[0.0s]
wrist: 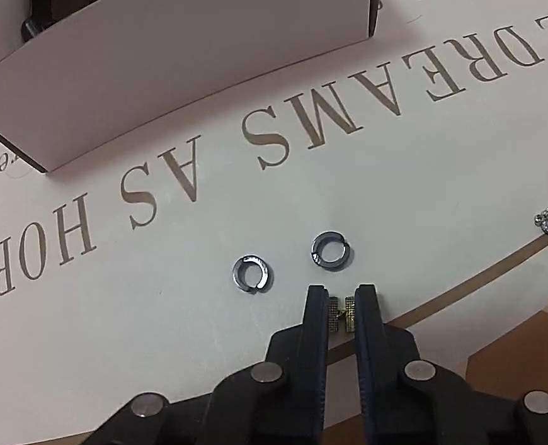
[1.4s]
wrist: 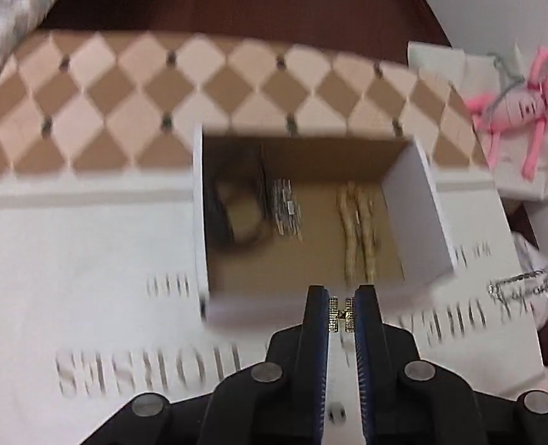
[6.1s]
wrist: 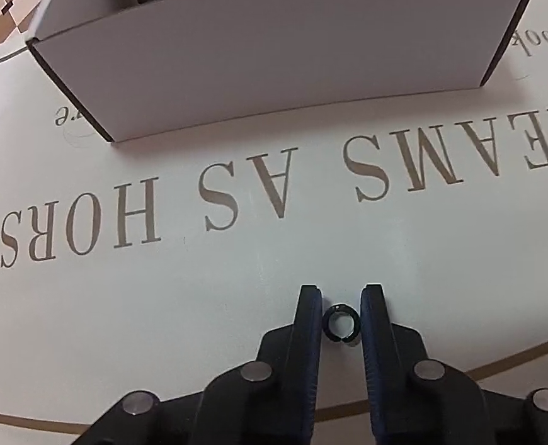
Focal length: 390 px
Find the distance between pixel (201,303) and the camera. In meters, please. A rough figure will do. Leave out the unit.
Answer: 0.14
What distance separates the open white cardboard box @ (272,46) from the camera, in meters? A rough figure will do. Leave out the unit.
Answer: 0.12
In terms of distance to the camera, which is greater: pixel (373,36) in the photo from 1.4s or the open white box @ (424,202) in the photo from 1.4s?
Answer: pixel (373,36) in the photo from 1.4s
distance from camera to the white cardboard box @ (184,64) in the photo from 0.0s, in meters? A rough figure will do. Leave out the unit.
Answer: 0.15
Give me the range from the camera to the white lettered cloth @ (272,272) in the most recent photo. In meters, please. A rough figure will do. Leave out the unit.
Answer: 0.14
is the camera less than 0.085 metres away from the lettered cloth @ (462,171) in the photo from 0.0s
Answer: no
